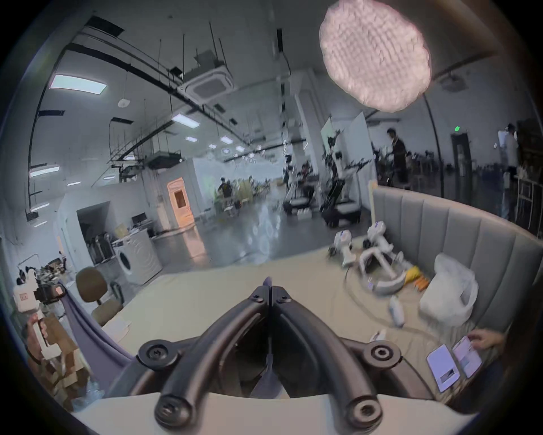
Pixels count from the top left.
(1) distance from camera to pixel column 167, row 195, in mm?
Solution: Approx. 6569 millimetres.
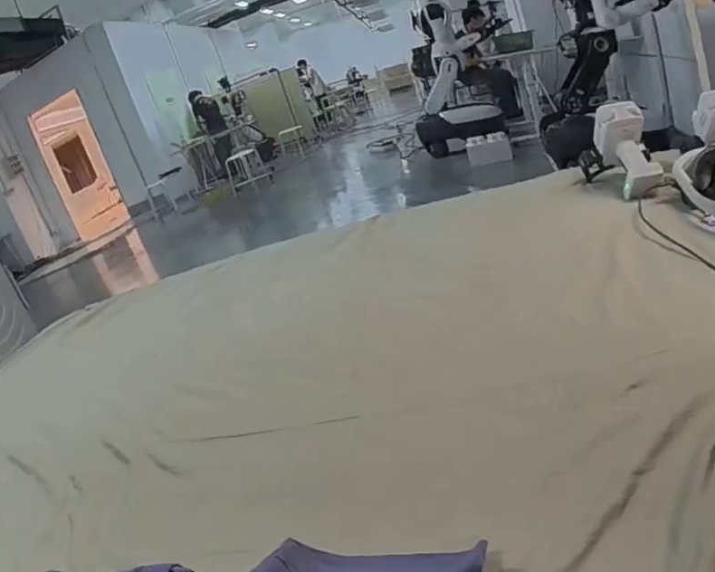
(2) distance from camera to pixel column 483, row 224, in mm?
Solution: Approx. 961 millimetres.
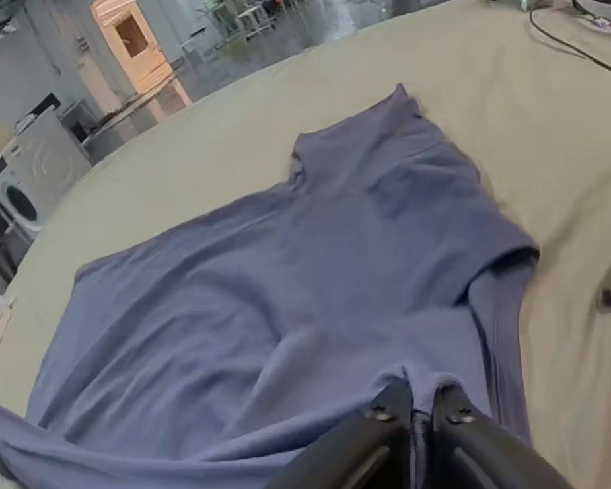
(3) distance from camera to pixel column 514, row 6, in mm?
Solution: Approx. 599 millimetres.
